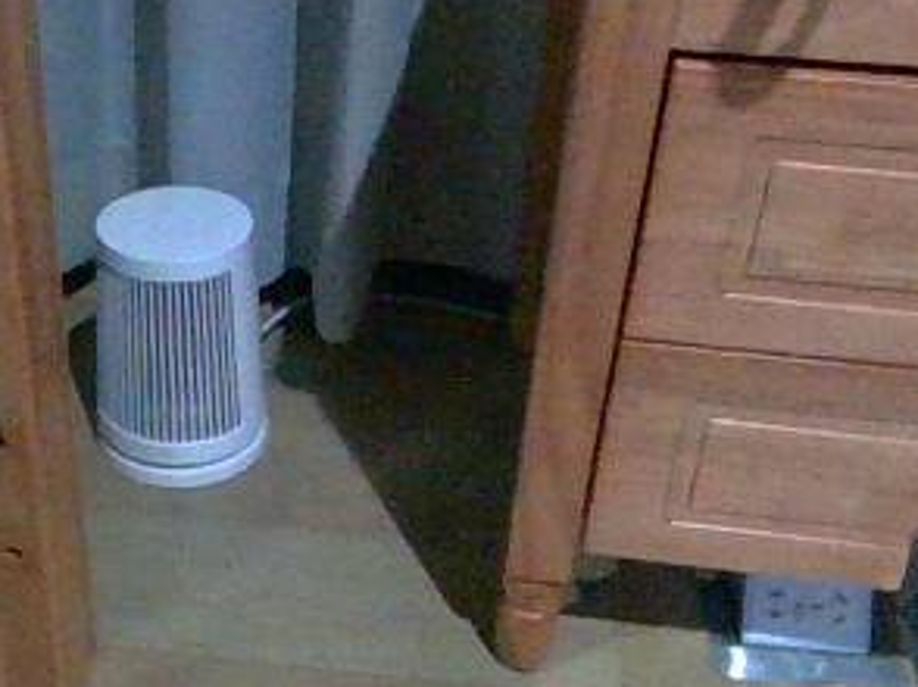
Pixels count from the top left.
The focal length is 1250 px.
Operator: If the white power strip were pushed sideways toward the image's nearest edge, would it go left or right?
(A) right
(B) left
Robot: A
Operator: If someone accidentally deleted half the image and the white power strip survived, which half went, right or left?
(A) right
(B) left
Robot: B
